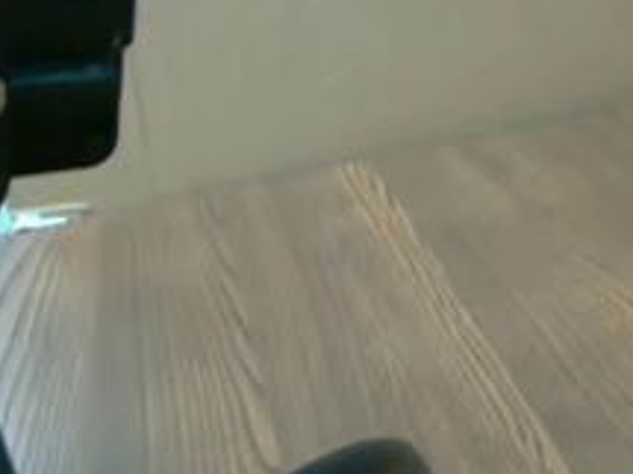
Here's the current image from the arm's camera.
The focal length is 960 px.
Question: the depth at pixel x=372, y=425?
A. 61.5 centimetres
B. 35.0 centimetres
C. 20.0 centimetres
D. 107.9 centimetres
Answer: A. 61.5 centimetres

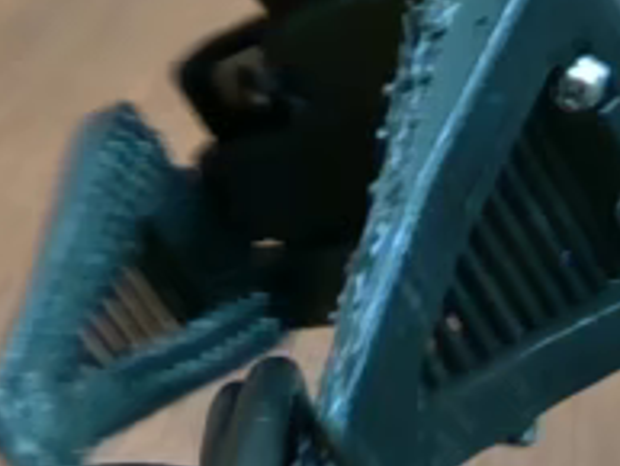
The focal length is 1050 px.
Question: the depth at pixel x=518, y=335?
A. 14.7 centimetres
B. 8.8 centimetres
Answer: A. 14.7 centimetres

